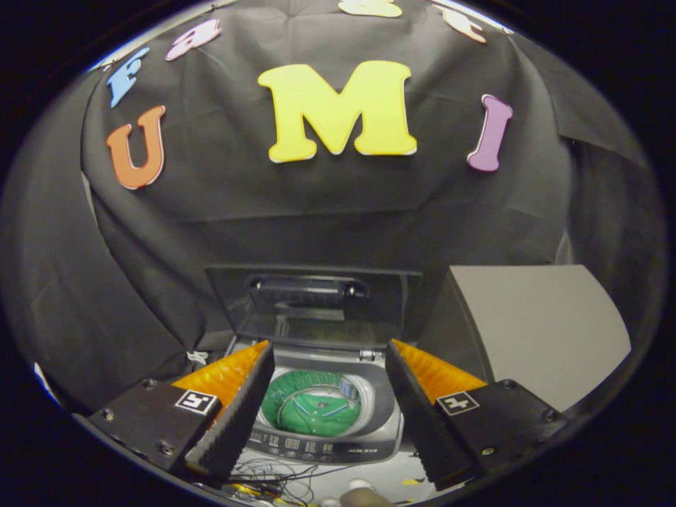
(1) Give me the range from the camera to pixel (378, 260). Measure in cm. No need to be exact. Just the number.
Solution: 68
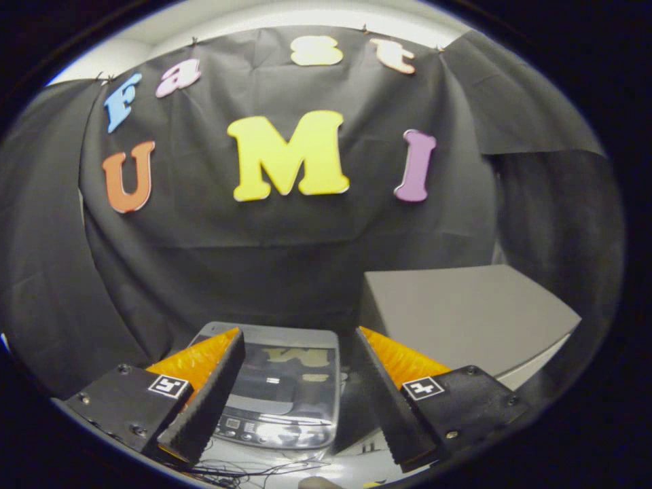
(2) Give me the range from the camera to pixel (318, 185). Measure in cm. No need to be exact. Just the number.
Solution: 62
